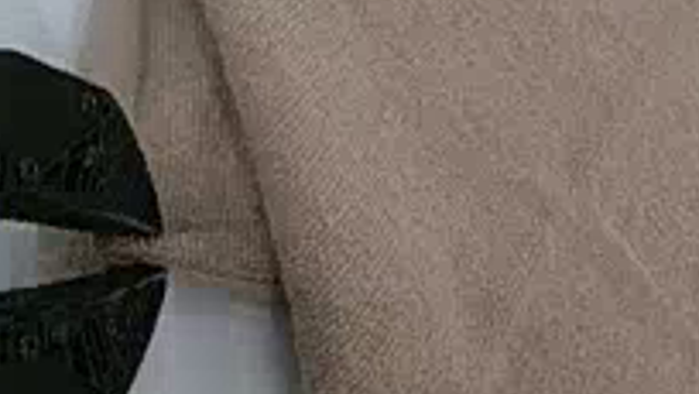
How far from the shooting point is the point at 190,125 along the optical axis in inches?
8.86

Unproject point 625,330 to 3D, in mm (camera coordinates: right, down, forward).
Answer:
(105, 51, 272)

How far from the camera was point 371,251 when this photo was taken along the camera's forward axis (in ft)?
0.746

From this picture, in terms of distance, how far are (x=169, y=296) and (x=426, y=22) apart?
0.134m

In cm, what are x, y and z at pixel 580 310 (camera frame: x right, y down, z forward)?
(8.6, 4.2, 26.7)

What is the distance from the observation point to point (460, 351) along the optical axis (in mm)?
239

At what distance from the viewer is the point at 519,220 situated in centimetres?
26.6

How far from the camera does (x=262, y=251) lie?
0.228 m

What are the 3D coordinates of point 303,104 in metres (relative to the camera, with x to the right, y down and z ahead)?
(-0.014, -0.028, 0.231)

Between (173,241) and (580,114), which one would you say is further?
(580,114)

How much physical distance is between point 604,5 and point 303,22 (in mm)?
144

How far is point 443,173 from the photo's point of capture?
0.843 ft

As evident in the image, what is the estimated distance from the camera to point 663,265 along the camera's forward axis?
28.6cm

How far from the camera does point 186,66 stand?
229 mm

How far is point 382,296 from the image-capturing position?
0.739 feet

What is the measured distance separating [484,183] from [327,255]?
0.074 meters

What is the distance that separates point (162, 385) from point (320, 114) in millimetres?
93

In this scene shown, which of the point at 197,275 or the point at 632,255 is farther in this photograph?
the point at 632,255

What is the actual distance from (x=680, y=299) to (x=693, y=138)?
0.242ft

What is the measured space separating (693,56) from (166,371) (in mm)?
264
